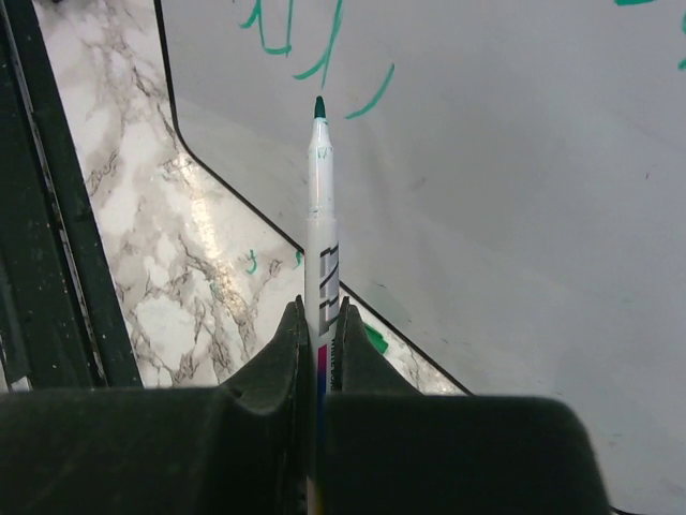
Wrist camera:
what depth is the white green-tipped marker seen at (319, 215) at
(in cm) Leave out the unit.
11.9
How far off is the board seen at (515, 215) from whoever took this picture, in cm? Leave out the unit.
17.4
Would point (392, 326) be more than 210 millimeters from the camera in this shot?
Yep
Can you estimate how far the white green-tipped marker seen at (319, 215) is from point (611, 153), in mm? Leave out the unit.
93
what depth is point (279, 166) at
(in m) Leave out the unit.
0.268
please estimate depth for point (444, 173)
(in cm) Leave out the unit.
18.5
